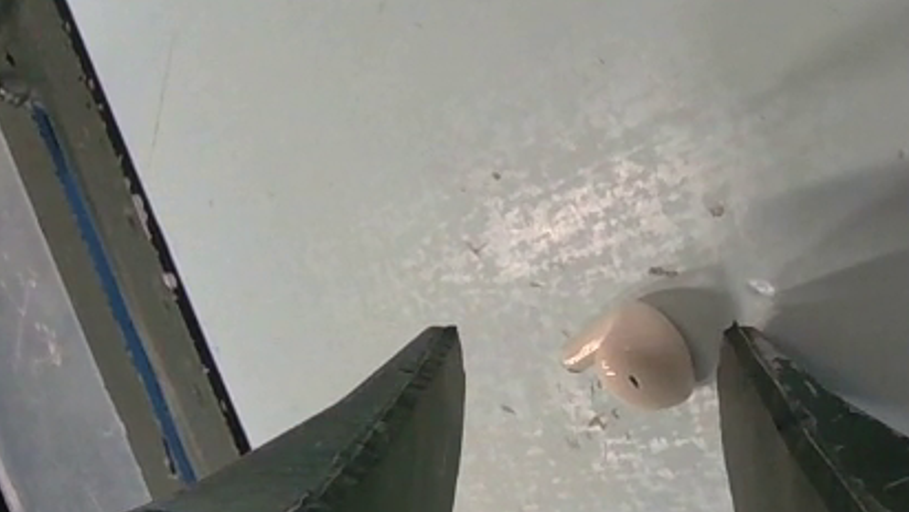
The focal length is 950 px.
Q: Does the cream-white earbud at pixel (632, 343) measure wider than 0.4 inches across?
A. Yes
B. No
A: A.
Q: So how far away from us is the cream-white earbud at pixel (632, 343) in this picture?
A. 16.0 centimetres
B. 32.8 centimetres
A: A.
